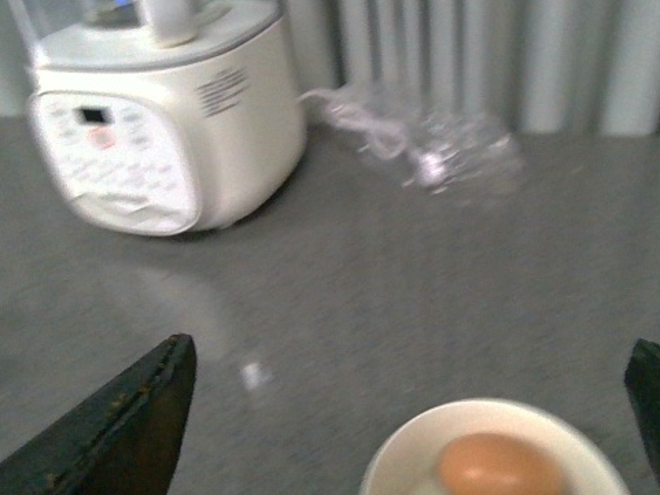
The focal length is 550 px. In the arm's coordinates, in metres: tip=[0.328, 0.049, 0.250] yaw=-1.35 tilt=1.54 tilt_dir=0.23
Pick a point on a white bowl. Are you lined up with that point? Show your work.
White bowl: pixel (402, 486)
Going straight down, the gripper lands: below the picture
Gap right in the picture ≈ -0.009 m
Gap up in the picture ≈ 0.090 m
Picture right, in the arm's axes = (cos(yaw), sin(yaw)) = (cos(-1.35), sin(-1.35)) = (0.219, -0.976)
Picture up, in the arm's axes = (-sin(yaw), cos(yaw)) = (0.976, 0.219)
Move = gap right * picture right + gap up * picture up = -0.009 * (0.219, -0.976) + 0.090 * (0.976, 0.219) = (0.086, 0.028) m
Goal = tip + move = (0.328, 0.049) + (0.086, 0.028) = (0.414, 0.077) m
Distance to move = sqrt(0.086^2 + 0.028^2) = 0.090 m
Lined up (within 0.02 m)? 0.090 >= 0.02, so no
